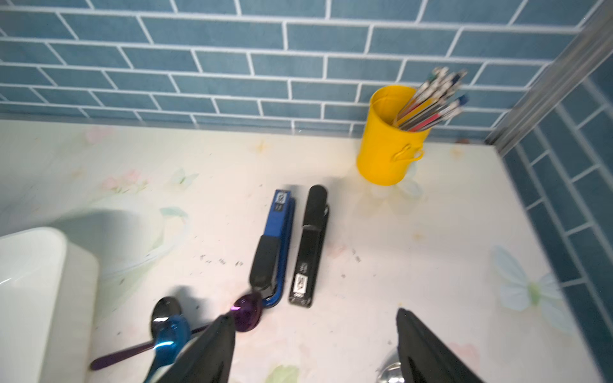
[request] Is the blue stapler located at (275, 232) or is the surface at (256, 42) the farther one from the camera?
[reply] the surface at (256, 42)
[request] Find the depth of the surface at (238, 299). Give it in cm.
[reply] ~27 cm
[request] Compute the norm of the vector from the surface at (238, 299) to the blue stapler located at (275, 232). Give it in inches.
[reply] ~4 in
